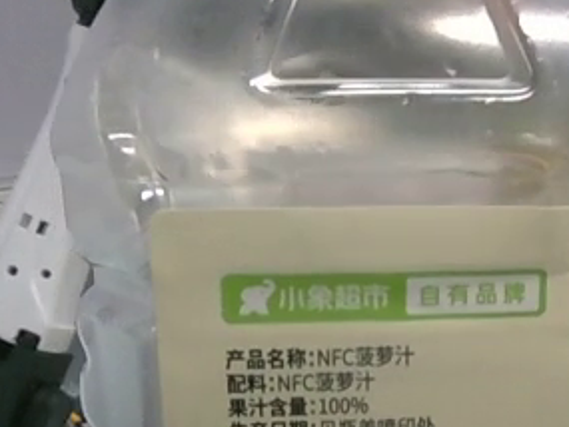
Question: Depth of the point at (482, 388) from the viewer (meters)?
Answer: Close to 0.088 m.

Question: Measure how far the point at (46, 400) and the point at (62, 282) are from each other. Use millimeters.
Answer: Somewhere around 69 mm.

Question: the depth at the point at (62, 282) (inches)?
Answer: About 18.3 in.

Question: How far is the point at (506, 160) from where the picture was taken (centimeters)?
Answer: About 9.0 cm from the camera.

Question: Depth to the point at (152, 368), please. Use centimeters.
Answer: Roughly 9.1 cm from the viewpoint.

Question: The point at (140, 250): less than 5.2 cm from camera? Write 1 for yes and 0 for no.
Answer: 0

